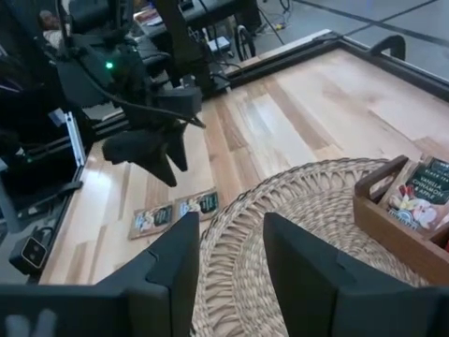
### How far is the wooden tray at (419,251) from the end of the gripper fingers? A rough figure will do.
roughly 0.26 m

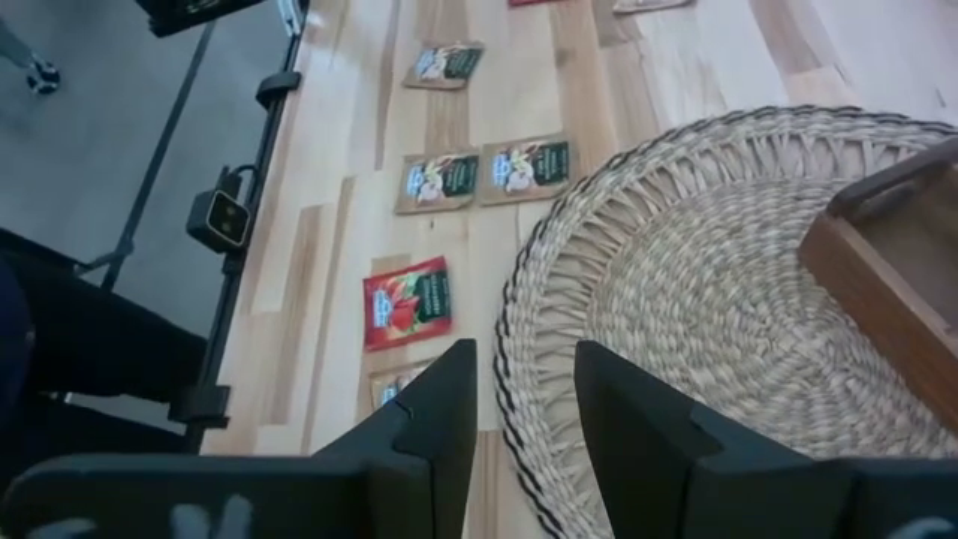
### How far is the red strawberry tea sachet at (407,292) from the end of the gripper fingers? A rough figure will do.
roughly 0.29 m

